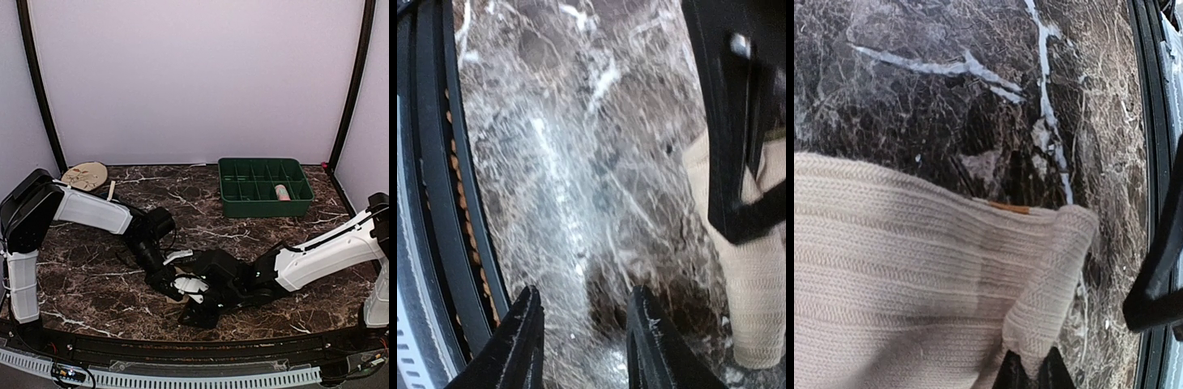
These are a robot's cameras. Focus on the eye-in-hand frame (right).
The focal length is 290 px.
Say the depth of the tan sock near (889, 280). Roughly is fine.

7 cm, roughly.

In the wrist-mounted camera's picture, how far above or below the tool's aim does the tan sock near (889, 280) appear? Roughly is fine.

Nudge it 4 cm up.

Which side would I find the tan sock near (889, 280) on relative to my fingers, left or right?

left

